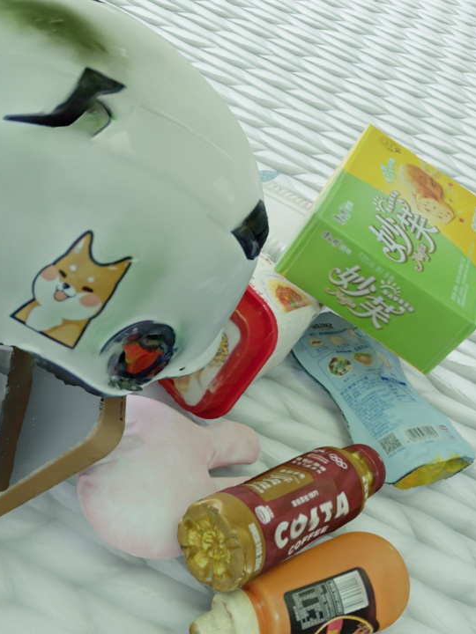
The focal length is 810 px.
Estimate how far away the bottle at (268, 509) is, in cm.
54.9
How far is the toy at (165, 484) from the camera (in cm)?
56.1
